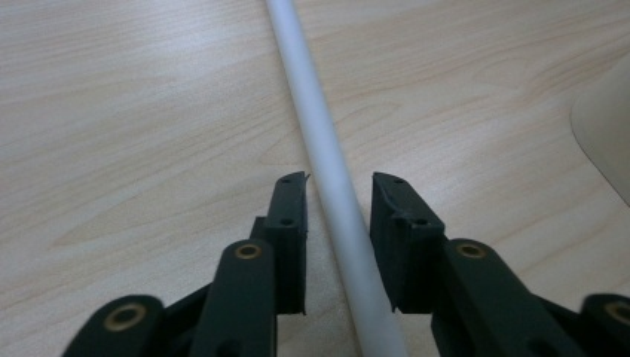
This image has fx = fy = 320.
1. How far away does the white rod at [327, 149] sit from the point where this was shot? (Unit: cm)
12 centimetres.
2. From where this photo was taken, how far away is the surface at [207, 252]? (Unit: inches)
4 inches.
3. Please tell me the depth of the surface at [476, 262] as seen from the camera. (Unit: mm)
64 millimetres.
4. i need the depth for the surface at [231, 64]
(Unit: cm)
14 centimetres.
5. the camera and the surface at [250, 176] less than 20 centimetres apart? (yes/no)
Yes.
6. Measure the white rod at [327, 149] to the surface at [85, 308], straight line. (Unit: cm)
9 centimetres.
